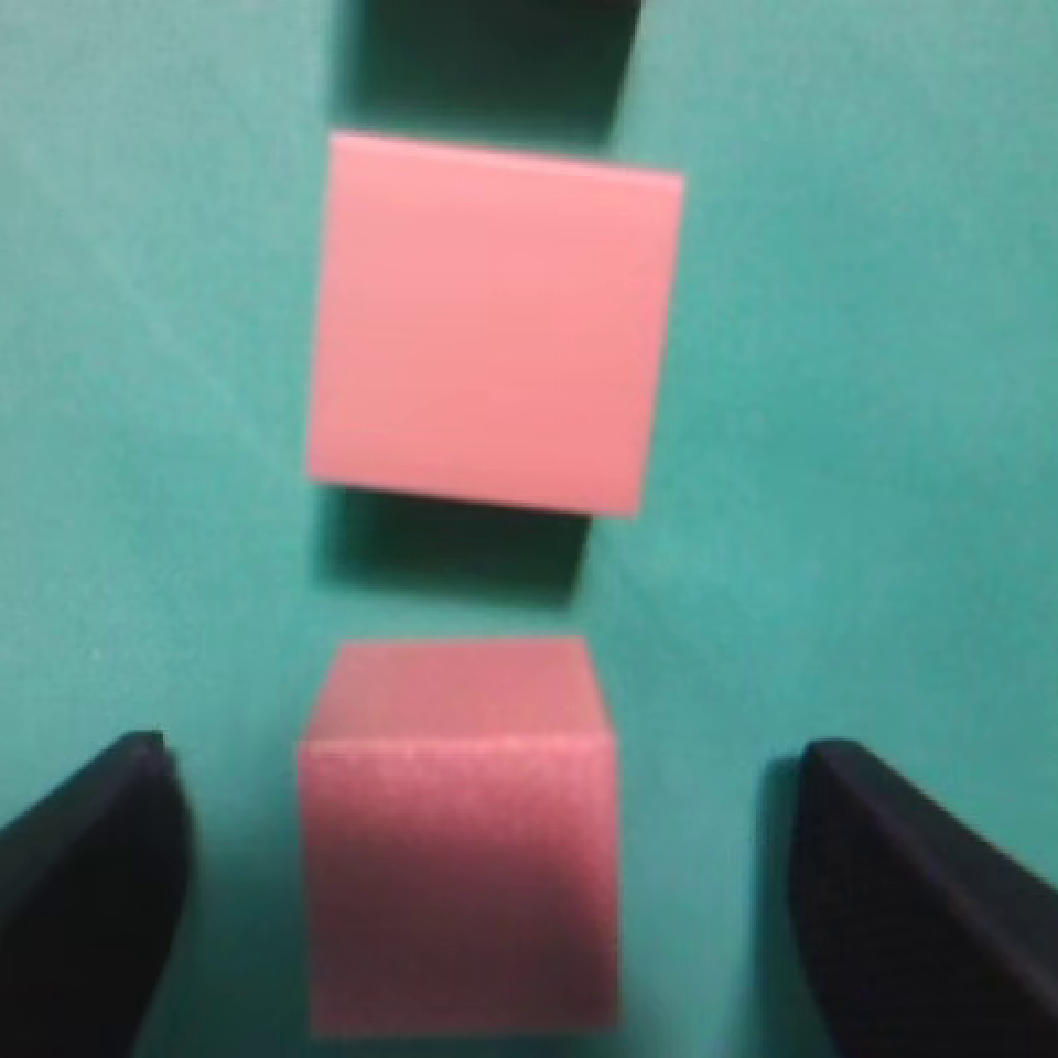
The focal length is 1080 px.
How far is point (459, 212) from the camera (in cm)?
9.1
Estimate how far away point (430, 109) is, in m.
0.117
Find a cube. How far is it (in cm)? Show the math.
Location: (463, 882)
Endpoints: (304, 841), (615, 834)
Apparent span = √((615 - 304)² + (841 - 834)²) = 311 px
Actual span ≈ 2.9 cm
Distance from the camera = focal length × actual span / apparent span = 1080 × 2.9 / 311 = 10.1 cm
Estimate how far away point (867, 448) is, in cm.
12.3
